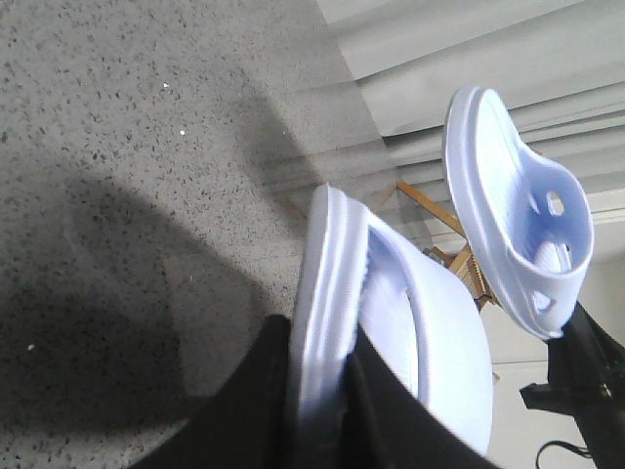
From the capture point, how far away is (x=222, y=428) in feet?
0.228

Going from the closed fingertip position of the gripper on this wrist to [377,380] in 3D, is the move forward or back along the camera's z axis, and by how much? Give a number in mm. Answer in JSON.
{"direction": "back", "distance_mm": 32}

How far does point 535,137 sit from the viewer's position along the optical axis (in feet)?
3.392

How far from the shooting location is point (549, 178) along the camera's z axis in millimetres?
371

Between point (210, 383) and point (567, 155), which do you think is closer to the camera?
point (210, 383)

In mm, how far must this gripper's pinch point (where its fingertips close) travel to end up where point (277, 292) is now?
266

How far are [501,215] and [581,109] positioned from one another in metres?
0.779

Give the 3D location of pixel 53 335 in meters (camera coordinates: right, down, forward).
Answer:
(-0.099, 0.046, 0.185)

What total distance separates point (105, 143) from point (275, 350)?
17.1 cm

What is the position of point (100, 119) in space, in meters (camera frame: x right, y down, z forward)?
(-0.099, -0.044, 0.226)

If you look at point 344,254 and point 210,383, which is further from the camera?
point 210,383

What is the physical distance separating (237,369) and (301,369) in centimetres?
1.1

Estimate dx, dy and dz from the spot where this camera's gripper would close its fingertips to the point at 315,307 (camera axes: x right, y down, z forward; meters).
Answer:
(0.001, -0.016, -0.027)

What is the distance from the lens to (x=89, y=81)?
0.223m

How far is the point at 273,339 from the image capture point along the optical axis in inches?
3.88

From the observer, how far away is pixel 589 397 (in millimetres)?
372

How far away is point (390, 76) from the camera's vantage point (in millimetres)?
782

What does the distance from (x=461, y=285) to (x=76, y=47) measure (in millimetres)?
194

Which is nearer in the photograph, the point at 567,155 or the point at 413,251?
the point at 413,251

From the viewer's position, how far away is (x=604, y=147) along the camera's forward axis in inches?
42.69

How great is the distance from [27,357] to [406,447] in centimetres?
15.8

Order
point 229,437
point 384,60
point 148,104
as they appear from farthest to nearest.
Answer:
point 384,60 → point 148,104 → point 229,437

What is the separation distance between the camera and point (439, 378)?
0.420 feet

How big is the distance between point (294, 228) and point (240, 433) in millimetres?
366

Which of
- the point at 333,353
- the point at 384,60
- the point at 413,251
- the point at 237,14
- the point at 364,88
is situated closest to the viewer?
the point at 333,353

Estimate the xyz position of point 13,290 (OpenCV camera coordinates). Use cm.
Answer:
(-10.7, 2.7, 17.3)

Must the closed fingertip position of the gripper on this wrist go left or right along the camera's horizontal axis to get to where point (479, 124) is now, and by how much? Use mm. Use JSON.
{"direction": "right", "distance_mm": 103}
